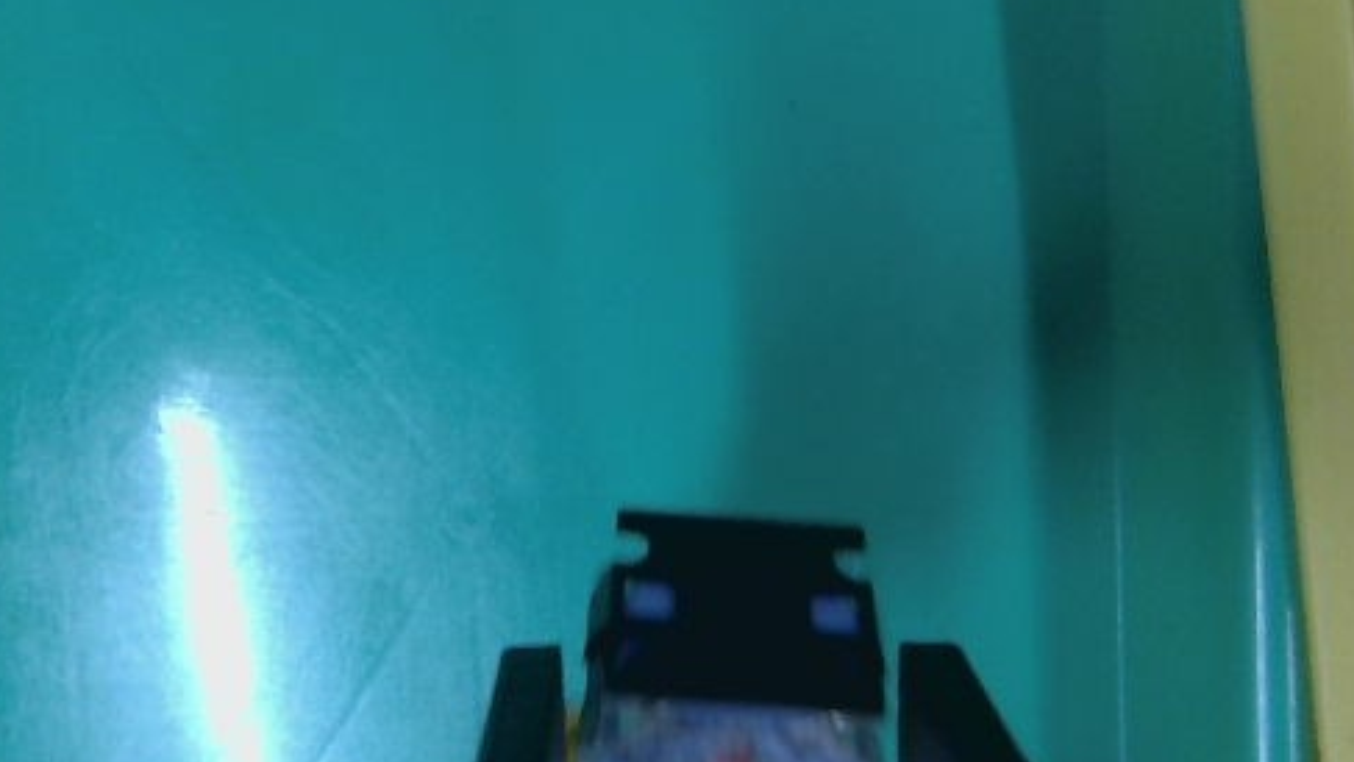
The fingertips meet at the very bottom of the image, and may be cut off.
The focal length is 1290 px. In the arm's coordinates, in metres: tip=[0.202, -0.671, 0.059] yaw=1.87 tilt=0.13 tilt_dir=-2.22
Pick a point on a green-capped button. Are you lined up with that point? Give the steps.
Green-capped button: pixel (727, 730)
Spot straight below the gripper: (732, 730)
Error right in the picture ~ 0.000 m
Error up in the picture ~ 0.009 m
Picture right, in the arm's axes = (cos(yaw), sin(yaw)) = (cos(1.87), sin(1.87)) = (-0.295, 0.956)
Picture up, in the arm's axes = (-sin(yaw), cos(yaw)) = (-0.956, -0.295)
Move = error right * picture right + error up * picture up = 0.000 * (-0.295, 0.956) + 0.009 * (-0.956, -0.295) = (-0.009, -0.003) m
New position = tip + move = (0.202, -0.671) + (-0.009, -0.003) = (0.193, -0.674) m
Distance to move = sqrt((-0.009)**2 + (-0.003)**2) = 0.009 m
Lined up (within 0.02 m)? 0.009 < 0.02, so yes
